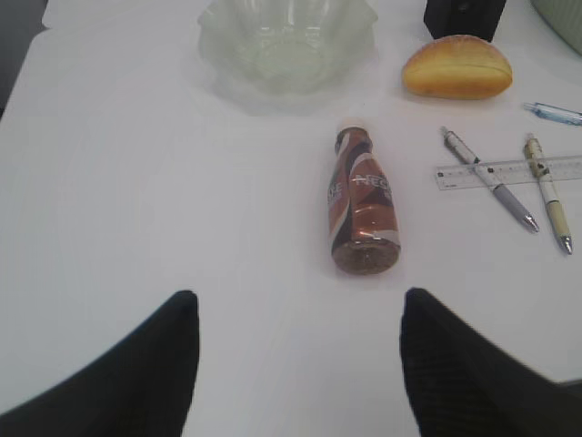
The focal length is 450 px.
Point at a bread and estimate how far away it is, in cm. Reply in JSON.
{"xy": [457, 66], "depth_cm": 48.5}
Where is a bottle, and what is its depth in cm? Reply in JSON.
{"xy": [362, 218], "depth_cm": 35.9}
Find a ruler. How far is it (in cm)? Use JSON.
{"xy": [566, 167], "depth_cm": 45.3}
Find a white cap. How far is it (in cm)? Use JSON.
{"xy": [350, 122], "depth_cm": 45.5}
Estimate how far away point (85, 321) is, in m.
0.373
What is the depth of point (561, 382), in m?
0.333
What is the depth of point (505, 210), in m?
0.427
